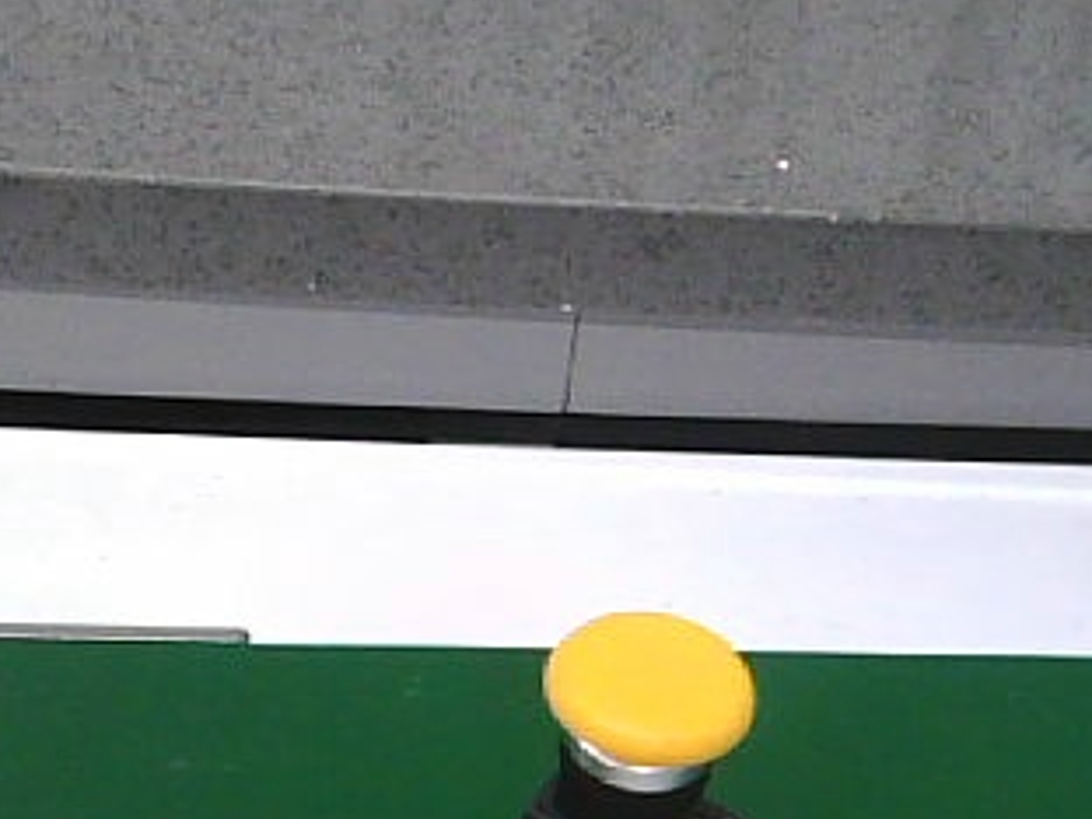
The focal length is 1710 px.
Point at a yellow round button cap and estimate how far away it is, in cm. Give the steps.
Pixel: (645, 687)
Edges: (547, 689), (754, 689)
Apparent span = 754 - 547 = 207 px
Actual span ≈ 3.6 cm
Depth = focal length · actual span / apparent span = 1710 · 3.6 / 207 = 29.7 cm
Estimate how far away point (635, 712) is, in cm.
29.2
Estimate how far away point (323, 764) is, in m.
0.392
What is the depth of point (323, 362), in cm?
58.8
